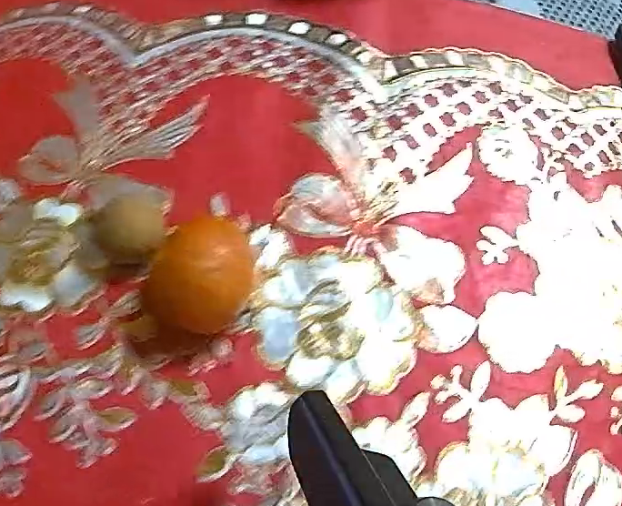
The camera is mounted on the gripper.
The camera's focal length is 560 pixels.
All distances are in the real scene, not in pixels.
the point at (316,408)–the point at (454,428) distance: 3.0in
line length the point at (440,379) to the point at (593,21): 8.5in
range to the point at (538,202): 8.1in
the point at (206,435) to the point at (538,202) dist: 5.8in
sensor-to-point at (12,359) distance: 6.7in
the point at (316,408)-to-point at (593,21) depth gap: 5.8in
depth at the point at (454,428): 6.7in
